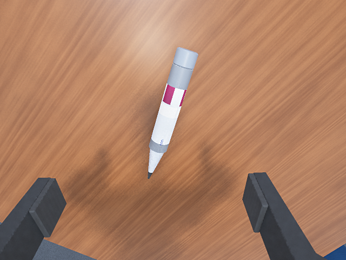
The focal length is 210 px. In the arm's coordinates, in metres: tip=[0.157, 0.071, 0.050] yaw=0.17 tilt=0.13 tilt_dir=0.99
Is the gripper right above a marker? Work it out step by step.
Marker: at (170, 104)
Going straight down, the gripper lands at: (151, 108)
Gap right in the image ≈ 0.017 m
Gap up in the image ≈ 0.009 m
Image right, in the arm's axes = (cos(yaw), sin(yaw)) = (cos(0.17), sin(0.17)) = (0.986, 0.169)
Image up, in the arm's axes = (-sin(yaw), cos(yaw)) = (-0.169, 0.986)
Move = gap right · image right + gap up · image up = 0.017 · (0.986, 0.169) + 0.009 · (-0.169, 0.986) = (0.015, 0.012) m
New position = tip + move = (0.157, 0.071) + (0.015, 0.012) = (0.172, 0.083) m
Distance to move = √(0.015² + 0.012²) = 0.019 m
Lined up (within 0.02 m)? 0.019 < 0.02, so yes
